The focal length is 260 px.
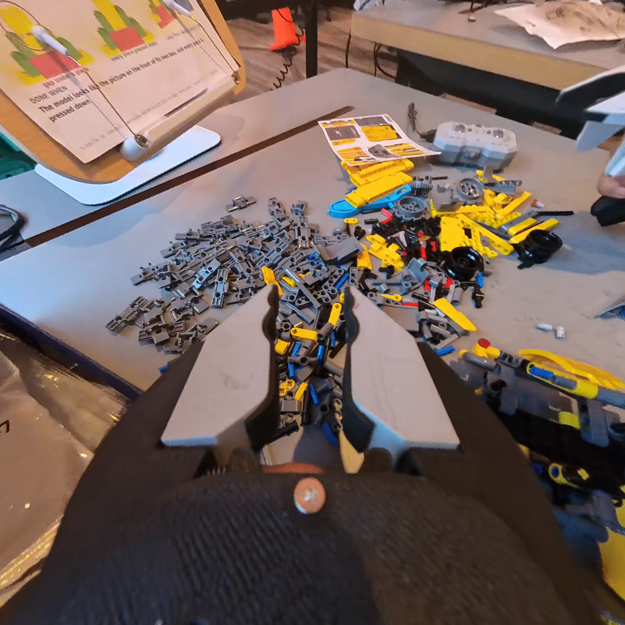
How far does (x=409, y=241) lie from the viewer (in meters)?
0.280

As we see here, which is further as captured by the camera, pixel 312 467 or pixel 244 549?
pixel 312 467

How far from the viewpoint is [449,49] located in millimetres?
460

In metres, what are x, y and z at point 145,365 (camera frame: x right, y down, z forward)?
(-0.135, 0.043, 0.213)

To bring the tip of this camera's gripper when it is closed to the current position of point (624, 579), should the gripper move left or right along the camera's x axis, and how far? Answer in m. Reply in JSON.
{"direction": "right", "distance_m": 0.137}

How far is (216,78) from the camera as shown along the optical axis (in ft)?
1.131

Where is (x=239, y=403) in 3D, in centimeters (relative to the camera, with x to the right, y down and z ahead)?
(-2.0, 2.5, 7.2)

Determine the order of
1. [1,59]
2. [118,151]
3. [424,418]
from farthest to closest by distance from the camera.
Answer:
[118,151] > [1,59] > [424,418]

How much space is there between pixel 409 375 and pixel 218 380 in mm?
58

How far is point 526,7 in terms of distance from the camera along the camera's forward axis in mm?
437

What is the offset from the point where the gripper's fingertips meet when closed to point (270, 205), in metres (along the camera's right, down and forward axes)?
(-0.050, -0.114, 0.166)

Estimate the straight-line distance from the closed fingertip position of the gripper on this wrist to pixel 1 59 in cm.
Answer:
29.7

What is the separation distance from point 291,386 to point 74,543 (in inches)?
6.10

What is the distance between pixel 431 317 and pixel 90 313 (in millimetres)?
309

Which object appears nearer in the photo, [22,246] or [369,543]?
[369,543]

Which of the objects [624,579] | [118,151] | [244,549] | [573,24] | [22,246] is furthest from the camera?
[573,24]

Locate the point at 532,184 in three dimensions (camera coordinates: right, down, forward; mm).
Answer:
(293, -171, 350)

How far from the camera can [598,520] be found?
0.109 m

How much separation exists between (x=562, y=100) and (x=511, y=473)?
0.289m

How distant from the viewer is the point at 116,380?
0.482ft

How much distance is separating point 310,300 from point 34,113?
0.269 m

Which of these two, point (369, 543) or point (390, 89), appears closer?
point (369, 543)

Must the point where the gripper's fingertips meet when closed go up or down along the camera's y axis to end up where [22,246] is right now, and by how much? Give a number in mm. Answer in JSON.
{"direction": "up", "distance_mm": 59}

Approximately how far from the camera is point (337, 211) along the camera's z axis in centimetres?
30.9

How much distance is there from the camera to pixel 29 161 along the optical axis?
47.93 inches

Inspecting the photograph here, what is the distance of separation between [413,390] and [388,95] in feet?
2.113

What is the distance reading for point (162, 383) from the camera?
3.05 inches
